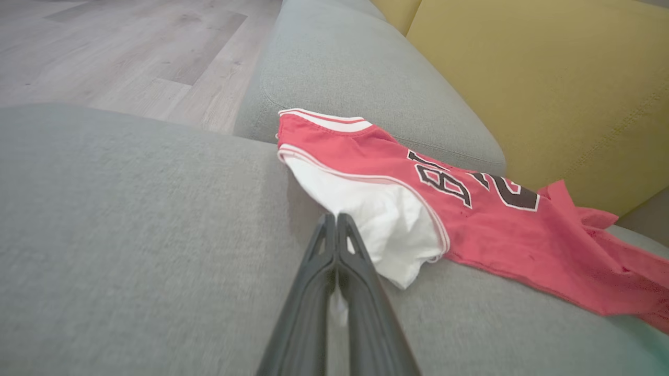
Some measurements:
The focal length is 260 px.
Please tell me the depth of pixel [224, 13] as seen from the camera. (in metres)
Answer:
about 1.700 m
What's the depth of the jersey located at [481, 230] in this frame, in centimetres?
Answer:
about 24.2 cm
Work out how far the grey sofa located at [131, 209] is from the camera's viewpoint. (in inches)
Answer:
about 6.5 in
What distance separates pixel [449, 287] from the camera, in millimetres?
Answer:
about 192 mm
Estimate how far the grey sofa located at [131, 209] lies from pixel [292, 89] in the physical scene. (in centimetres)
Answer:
about 33.0 cm
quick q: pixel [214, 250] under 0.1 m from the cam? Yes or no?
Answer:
no
